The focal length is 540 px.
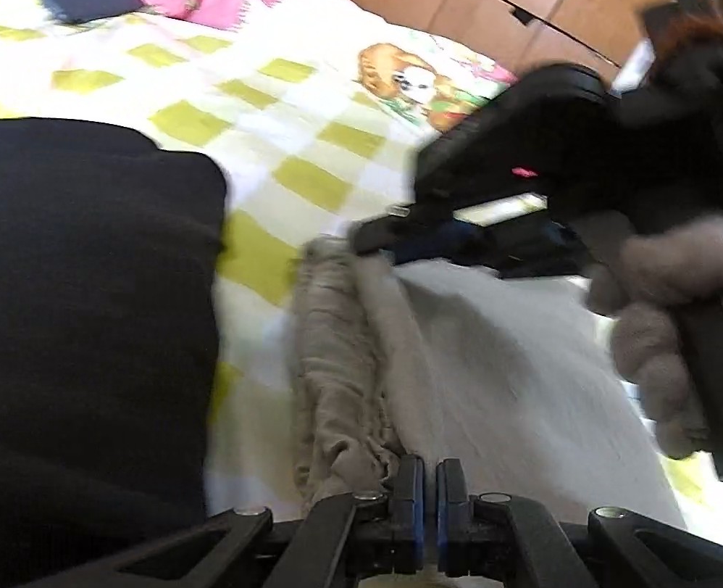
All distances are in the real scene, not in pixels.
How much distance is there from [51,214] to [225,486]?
128mm

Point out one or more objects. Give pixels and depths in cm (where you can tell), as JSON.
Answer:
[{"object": "grey pants", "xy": [498, 377]}, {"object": "folded black garment", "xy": [19, 333], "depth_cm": 14.9}]

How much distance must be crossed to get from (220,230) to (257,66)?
369 millimetres

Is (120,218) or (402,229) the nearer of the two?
(120,218)

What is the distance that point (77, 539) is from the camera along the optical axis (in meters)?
0.121

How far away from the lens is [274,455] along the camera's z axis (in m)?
0.206

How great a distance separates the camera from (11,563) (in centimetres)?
11.1

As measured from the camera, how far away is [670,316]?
152 mm

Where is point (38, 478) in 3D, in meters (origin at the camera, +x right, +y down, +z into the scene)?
(-0.090, 0.047, 0.122)

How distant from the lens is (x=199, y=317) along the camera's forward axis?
0.671ft

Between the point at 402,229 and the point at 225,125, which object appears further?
the point at 225,125

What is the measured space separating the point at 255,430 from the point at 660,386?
0.153 m

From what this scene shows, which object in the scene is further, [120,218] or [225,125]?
[225,125]

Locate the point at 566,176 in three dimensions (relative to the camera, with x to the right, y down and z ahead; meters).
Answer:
(0.073, -0.044, 0.184)

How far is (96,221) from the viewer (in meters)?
0.199

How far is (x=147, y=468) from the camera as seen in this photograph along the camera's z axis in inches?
5.86

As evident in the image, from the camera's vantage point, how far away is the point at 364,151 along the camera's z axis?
1.528 feet

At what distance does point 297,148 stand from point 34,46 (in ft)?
0.852
